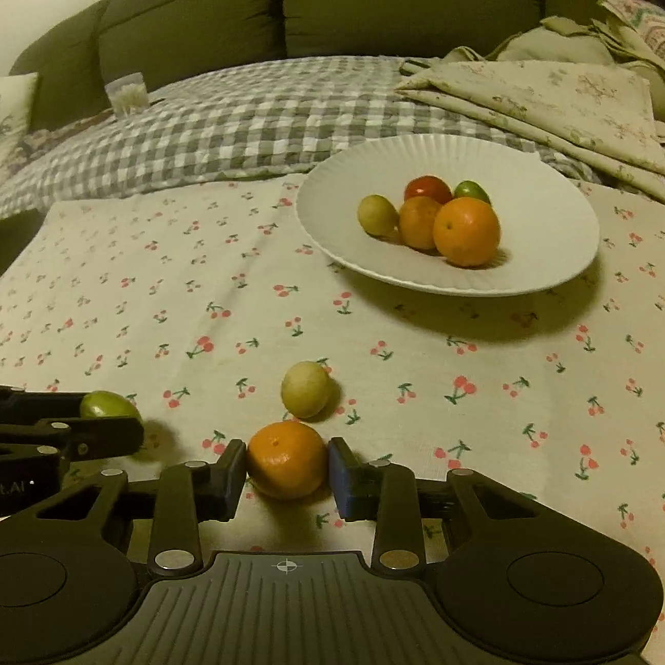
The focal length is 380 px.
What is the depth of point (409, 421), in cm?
17.3
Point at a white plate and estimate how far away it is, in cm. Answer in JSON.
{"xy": [548, 221], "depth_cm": 20.9}
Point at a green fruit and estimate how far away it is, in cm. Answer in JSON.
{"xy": [468, 188], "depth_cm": 22.8}
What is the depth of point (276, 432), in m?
0.135
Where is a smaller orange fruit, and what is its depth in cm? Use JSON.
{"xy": [465, 228], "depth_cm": 18.8}
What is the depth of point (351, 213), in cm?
25.5
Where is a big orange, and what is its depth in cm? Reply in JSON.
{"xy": [285, 453], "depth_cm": 12.9}
